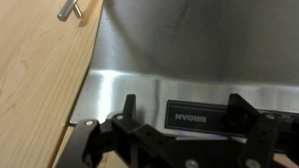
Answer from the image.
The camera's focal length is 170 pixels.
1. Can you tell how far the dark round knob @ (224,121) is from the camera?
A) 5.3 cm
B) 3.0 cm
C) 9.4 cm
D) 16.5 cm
D
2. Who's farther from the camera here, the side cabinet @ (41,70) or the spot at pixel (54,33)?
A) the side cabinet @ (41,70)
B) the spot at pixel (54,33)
B
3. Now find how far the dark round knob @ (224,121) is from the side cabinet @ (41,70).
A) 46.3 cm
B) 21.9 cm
B
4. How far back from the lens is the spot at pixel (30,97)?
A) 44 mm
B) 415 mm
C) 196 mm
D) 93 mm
C
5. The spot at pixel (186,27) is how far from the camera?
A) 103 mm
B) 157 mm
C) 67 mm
B
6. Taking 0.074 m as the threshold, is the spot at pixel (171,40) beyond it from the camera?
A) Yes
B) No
A
